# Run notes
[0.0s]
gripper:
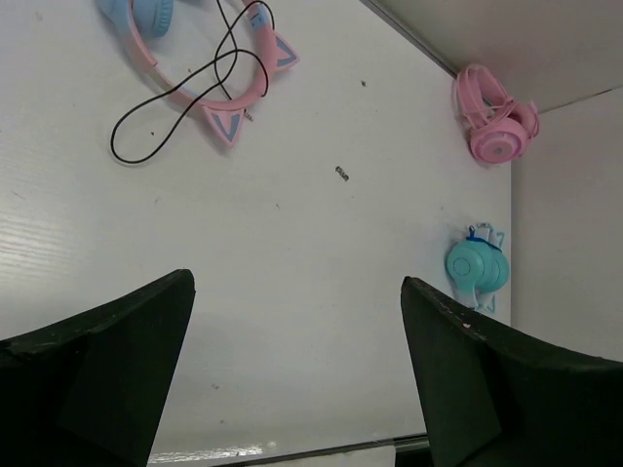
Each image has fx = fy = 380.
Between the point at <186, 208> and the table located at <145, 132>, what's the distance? Looks like 8.9 centimetres.
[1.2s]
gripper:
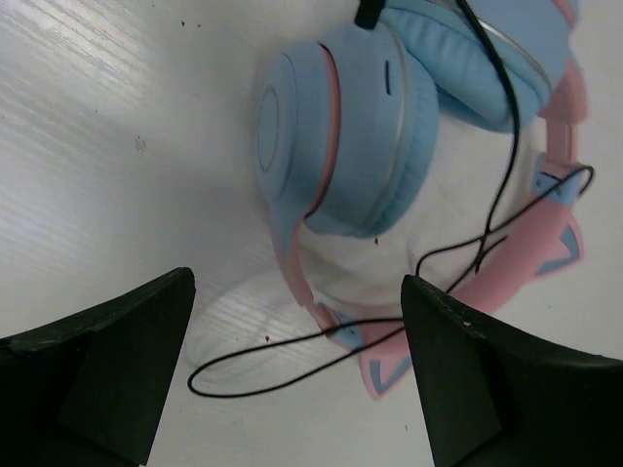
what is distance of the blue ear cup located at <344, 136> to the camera I'd say 12.7 centimetres.
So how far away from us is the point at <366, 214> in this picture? It's 13.6 centimetres away.
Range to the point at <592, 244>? About 29.9 centimetres from the camera.
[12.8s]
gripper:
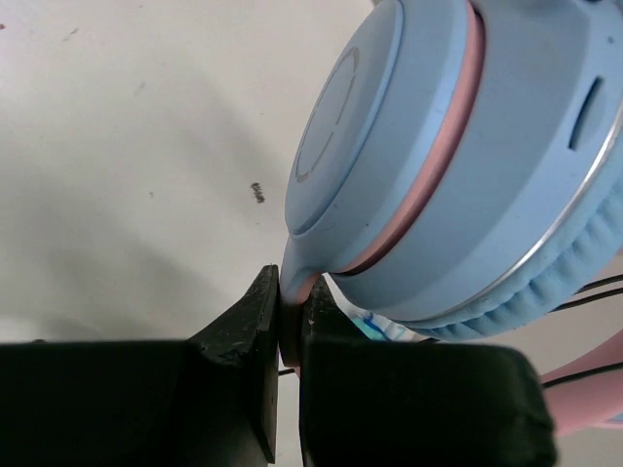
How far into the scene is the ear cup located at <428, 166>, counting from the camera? 7.6 centimetres, roughly.
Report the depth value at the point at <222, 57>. Approximately 40.4 centimetres.
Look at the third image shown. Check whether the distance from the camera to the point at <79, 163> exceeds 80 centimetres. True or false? false
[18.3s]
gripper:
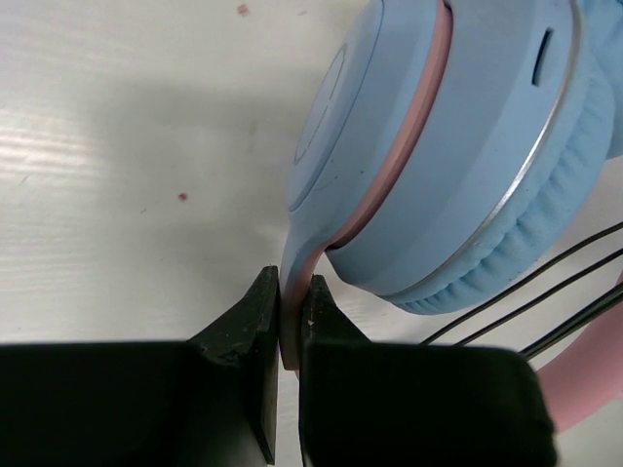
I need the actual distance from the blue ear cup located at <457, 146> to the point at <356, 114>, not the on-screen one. Just about 2.7 centimetres.
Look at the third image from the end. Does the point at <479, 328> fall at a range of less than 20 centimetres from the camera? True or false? true
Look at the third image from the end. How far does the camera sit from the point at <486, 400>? Its depth is about 7.7 centimetres.
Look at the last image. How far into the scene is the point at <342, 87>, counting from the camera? Roughly 10.2 centimetres from the viewpoint.
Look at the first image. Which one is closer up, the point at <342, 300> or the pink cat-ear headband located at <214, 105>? That would be the pink cat-ear headband located at <214, 105>.
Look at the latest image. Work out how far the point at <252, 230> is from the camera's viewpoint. 20.4 centimetres.
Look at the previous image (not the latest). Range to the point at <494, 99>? Somewhere near 7.2 centimetres.
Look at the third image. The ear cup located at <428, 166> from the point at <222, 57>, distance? It comes to 38.9 centimetres.
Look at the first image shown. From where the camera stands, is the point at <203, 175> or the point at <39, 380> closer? The point at <39, 380> is the nearer one.
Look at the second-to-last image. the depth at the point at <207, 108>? The depth is 40.6 centimetres.
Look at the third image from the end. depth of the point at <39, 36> It's roughly 14.9 centimetres from the lens.
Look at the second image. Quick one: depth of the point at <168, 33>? The camera is 16.1 centimetres from the point at <168, 33>.
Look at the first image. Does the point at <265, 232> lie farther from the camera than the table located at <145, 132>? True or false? true
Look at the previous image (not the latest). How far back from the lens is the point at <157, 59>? 36.2 centimetres.
